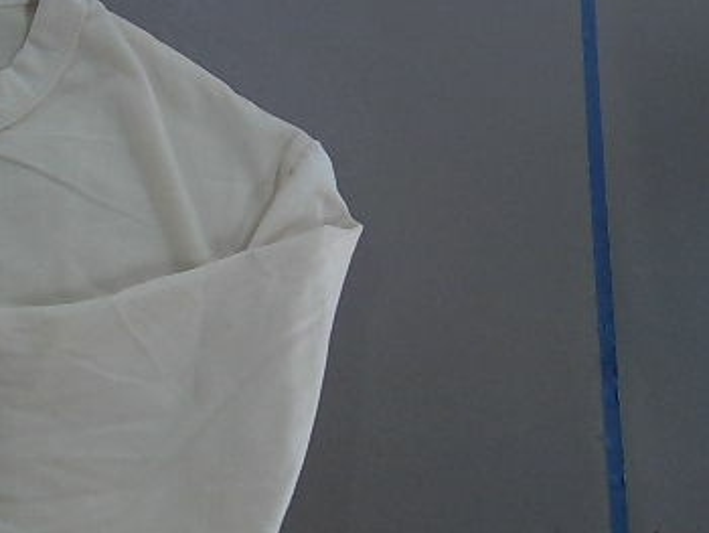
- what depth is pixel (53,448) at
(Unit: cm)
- I'd say 31.0 centimeters.
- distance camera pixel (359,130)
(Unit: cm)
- It's 42.3 centimeters away.
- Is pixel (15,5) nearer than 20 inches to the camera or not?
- yes
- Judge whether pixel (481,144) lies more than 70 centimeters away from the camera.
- no
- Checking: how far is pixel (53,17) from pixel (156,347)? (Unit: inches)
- I get 5.4 inches.
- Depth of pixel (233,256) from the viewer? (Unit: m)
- About 0.358 meters from the camera.
